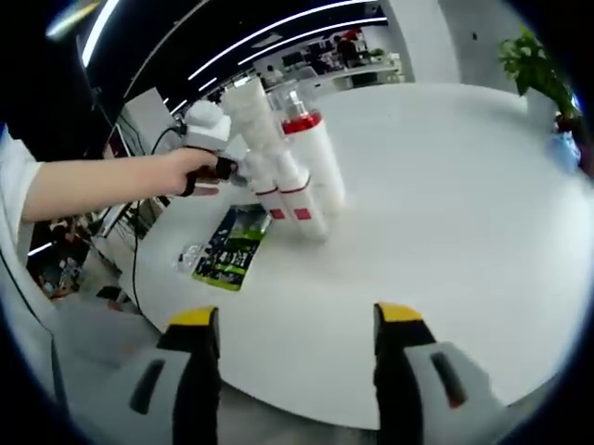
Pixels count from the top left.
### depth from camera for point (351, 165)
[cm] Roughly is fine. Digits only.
31

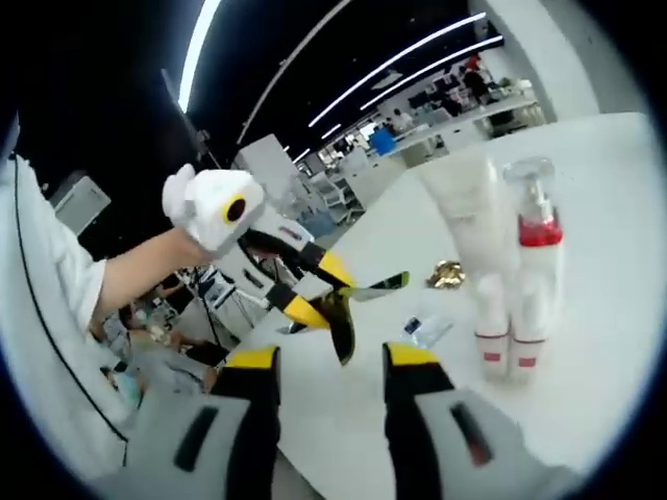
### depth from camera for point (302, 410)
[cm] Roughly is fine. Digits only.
23

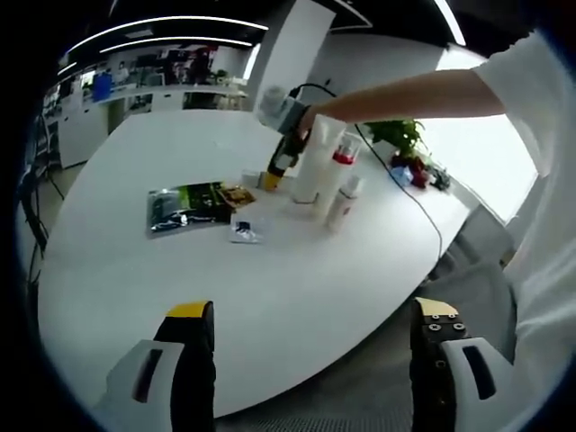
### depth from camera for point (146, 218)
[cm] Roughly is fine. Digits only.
22

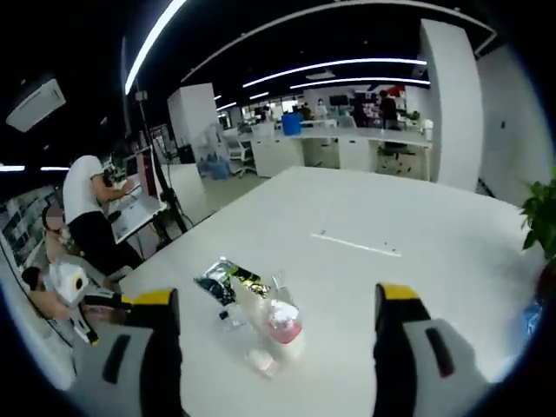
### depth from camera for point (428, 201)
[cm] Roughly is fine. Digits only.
56

